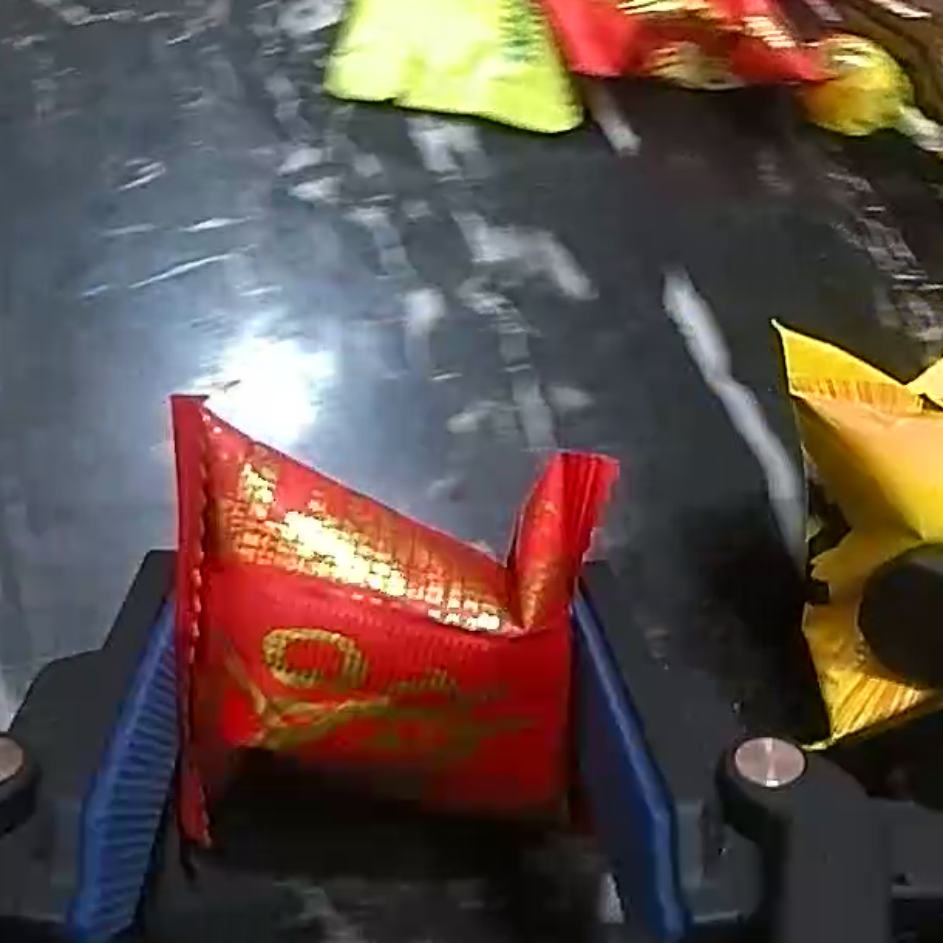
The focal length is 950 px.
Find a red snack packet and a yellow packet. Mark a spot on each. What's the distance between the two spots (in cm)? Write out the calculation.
Red snack packet: at (359, 575), depth ≈ 9.7 cm
Yellow packet: at (931, 436), depth ≈ 11.8 cm
Offset across the image ≈ 8.2 cm
Depth offset = 11.8 - 9.7 = 2.1 cm
Distance = √(offset across the image² + depth offset²) = √(8.2² + 2.1²) = 8.5 cm
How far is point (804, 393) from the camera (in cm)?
12.2
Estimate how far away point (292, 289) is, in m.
0.169
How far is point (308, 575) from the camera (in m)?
0.096
